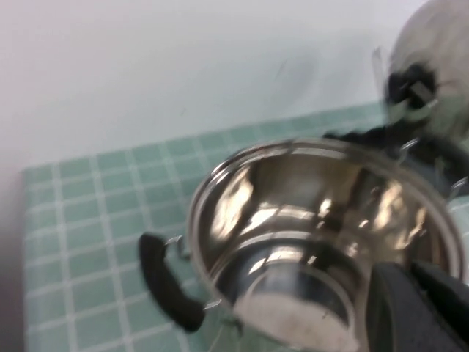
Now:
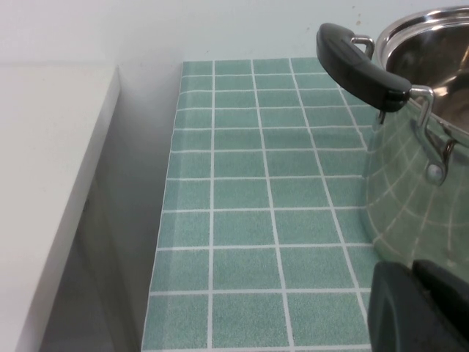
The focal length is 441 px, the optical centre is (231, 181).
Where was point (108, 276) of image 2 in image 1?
out of view
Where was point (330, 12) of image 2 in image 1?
[153, 107]
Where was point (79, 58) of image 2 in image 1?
out of view
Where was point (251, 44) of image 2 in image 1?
[87, 142]
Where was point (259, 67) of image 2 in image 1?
[99, 164]
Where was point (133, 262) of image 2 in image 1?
[11, 342]
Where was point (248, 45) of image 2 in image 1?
[84, 143]
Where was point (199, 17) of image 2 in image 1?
[30, 130]
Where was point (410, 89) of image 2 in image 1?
[202, 314]
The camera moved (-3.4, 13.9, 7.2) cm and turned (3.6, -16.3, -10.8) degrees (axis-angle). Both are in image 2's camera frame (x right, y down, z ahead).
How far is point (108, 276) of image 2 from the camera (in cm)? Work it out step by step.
Match in image 1: out of view, so can't triangulate
Depth ≈ 69.3 cm
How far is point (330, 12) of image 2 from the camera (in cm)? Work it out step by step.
Match in image 1: (153, 107)
Lens distortion: small
Corrected for the turn = (153, 107) rotated by (-3.6, 16.3, 10.8) degrees = (291, 134)
Disparity in y = 134 - 12 = 122 px
Pixels from centre = 134 - 181 = -47 px
Depth = (focal length * move down - pixels from centre * move ahead) / disparity = (441 * 13.9 - (-47) * 7.2) / 122 = (6129.9 - (-338.4)) / 122 = 6468.3 / 122 = 53.0 cm
